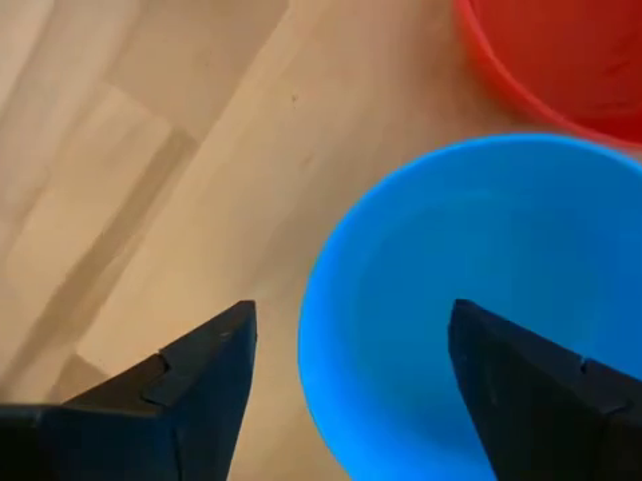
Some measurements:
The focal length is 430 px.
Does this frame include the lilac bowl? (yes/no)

no

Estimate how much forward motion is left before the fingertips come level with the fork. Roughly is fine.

I'd need a view that shows the fork, and this one doesn't.

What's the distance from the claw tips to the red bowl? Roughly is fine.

5in

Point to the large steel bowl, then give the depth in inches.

The camera can't see the large steel bowl from here.

